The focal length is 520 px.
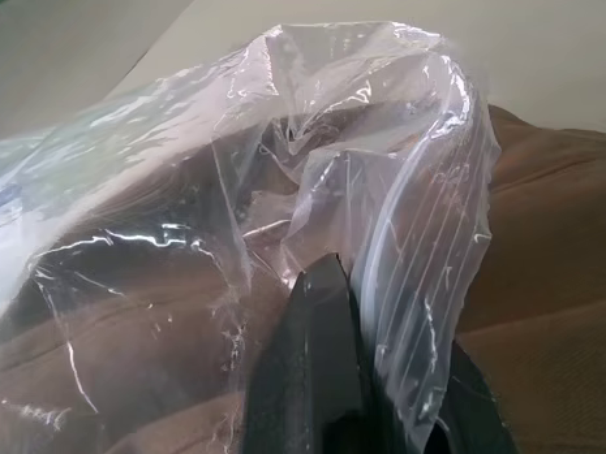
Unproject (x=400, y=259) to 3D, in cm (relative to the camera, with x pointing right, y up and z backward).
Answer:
(1.4, -0.5, -7.5)

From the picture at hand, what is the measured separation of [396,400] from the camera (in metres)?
0.07

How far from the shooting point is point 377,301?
7.3cm

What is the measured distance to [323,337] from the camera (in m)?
0.07

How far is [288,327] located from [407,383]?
0.02m

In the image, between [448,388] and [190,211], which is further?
[190,211]

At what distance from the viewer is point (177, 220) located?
121 millimetres

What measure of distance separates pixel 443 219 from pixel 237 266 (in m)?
0.05

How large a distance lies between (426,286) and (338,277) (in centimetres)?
1.5

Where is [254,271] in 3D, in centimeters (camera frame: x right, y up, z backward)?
(-1.1, -1.0, -11.5)

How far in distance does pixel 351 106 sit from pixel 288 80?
0.070 ft

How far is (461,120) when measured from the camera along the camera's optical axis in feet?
0.31

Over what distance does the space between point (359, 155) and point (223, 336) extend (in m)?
0.05

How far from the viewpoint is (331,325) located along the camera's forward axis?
7.0cm

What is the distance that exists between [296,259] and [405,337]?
0.05m

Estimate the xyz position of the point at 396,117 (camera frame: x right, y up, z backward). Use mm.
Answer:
(21, 24, -115)

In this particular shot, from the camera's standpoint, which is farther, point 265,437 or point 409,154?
point 409,154

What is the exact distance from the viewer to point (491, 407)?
6.3 cm

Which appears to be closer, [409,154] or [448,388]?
[448,388]

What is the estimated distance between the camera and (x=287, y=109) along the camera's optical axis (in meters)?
0.12

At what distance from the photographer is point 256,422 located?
0.06m
